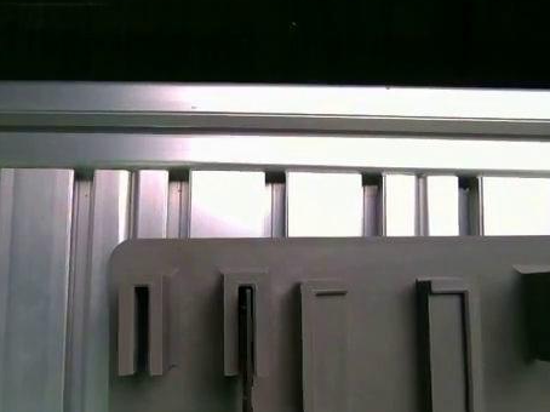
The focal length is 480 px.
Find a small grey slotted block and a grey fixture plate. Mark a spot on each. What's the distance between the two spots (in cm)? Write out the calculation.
Small grey slotted block: at (448, 309), depth ≈ 17.7 cm
Grey fixture plate: at (395, 356), depth ≈ 18.4 cm
Gap across the image ≈ 2.5 cm
Depth gap = 18.4 - 17.7 = 0.7 cm
Distance = √(gap across the image² + depth gap²) = √(2.5² + 0.7²) = 2.6 cm
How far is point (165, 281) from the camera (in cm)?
17.0
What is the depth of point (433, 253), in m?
0.187
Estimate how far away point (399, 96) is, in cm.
19.6
